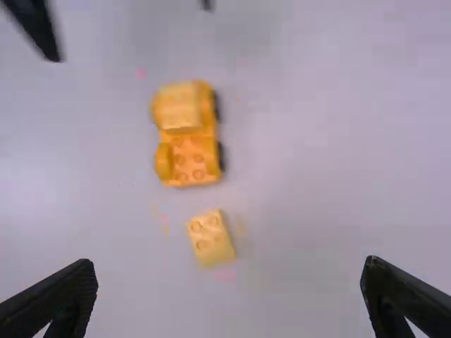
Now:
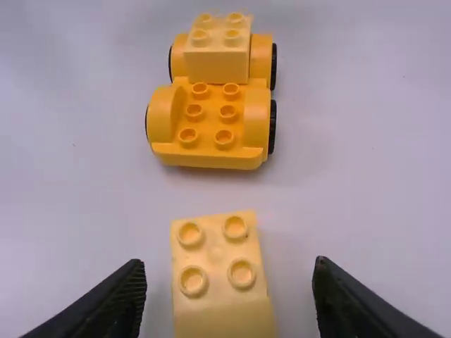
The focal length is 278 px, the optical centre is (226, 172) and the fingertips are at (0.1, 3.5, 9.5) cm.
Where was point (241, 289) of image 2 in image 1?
[219, 243]
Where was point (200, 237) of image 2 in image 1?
[200, 227]
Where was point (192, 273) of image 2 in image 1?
[200, 241]
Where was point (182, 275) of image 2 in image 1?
[196, 243]
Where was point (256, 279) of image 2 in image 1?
[225, 239]
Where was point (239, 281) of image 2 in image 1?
[218, 241]
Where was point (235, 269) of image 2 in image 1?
[215, 236]
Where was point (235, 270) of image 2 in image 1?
[215, 237]
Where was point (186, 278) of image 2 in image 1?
[198, 243]
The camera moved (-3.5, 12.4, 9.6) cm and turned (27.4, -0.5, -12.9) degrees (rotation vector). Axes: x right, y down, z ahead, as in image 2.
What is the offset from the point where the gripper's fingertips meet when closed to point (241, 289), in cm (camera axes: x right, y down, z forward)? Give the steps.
In image 1: (219, 243)
Lens distortion: small
With the camera's turn undone = (219, 243) rotated by (-27.4, 0.5, 12.9) degrees = (181, 414)
Parallax in y = 414 − 289 = 125 px
Pixels from centre = 414 − 172 = 242 px
Depth = (focal length × move down − pixels from centre × move ahead) ÷ parallax = (278 × 12.4 − 242 × 9.6) ÷ 125 = (3447.2 − 2323.2) ÷ 125 = 1124 ÷ 125 = 9.0 cm
Right of the camera = (x − centre x) × depth ÷ focal length = (241 − 226) × 9.0 ÷ 278 = 0.5 cm
Down from the camera = (y − centre y) × depth ÷ focal length = (289 − 172) × 9.0 ÷ 278 = 3.8 cm
Offset = (right, down, depth) − fingertips = (0.5, 3.8, 9.0) − (0.1, 3.5, 9.5) = (0.4, 0.3, -0.5) cm
Between the fingers? yes
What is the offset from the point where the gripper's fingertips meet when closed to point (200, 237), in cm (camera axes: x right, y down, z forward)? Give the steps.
In image 1: (200, 227)
Lens distortion: small
With the camera's turn undone = (200, 227) rotated by (-27.4, 0.5, 12.9) degrees = (164, 382)
Parallax in y = 382 − 237 = 145 px
Pixels from centre = 382 − 172 = 210 px
Depth = (focal length × move down − pixels from centre × move ahead) ÷ parallax = (278 × 12.4 − 210 × 9.6) ÷ 145 = (3447.2 − 2016) ÷ 145 = 1431.2 ÷ 145 = 9.9 cm
Right of the camera = (x − centre x) × depth ÷ focal length = (200 − 226) × 9.9 ÷ 278 = -0.9 cm
Down from the camera = (y − centre y) × depth ÷ focal length = (237 − 172) × 9.9 ÷ 278 = 2.3 cm
Offset = (right, down, depth) − fingertips = (-0.9, 2.3, 9.9) − (0.1, 3.5, 9.5) = (-1.0, -1.2, 0.4) cm
Between the fingers? maybe
